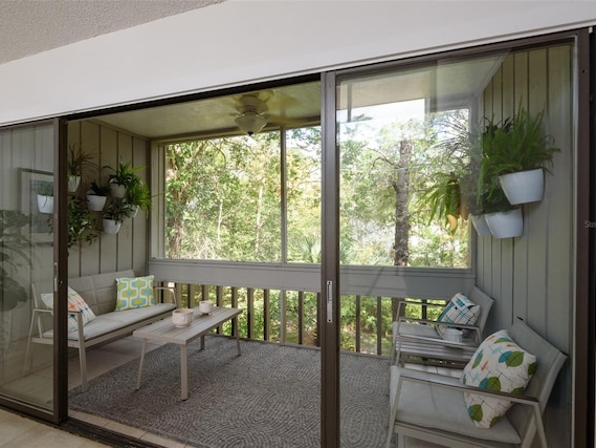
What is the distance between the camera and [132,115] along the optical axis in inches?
135

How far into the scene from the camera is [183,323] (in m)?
2.74

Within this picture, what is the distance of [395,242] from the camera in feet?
4.73

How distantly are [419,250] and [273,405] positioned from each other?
1.78 metres

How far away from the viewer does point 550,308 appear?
1260mm

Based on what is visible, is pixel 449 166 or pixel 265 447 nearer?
pixel 449 166

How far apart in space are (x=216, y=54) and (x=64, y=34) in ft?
3.57

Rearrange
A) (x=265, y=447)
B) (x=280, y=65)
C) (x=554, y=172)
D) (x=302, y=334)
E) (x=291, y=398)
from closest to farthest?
1. (x=554, y=172)
2. (x=280, y=65)
3. (x=265, y=447)
4. (x=291, y=398)
5. (x=302, y=334)

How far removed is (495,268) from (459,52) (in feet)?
2.93

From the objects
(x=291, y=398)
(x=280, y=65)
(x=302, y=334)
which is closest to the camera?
(x=280, y=65)

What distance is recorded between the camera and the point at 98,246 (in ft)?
12.0

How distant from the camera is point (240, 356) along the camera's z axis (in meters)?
3.36

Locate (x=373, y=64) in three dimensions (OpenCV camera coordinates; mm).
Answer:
(329, -701, 1393)

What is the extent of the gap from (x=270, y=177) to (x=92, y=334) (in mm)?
2444

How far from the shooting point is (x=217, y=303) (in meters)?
4.05

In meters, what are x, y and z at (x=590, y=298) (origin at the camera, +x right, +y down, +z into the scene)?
(1.07, 0.27, 1.19)

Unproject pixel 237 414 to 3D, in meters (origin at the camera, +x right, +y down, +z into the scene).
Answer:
(-0.45, 1.39, 2.27)

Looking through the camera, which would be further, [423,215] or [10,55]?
[10,55]

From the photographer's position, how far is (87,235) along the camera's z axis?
3.49 m

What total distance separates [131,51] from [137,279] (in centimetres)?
275

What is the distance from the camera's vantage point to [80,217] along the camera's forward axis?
327cm

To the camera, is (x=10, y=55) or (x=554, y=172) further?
(x=10, y=55)

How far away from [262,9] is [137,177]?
290 centimetres
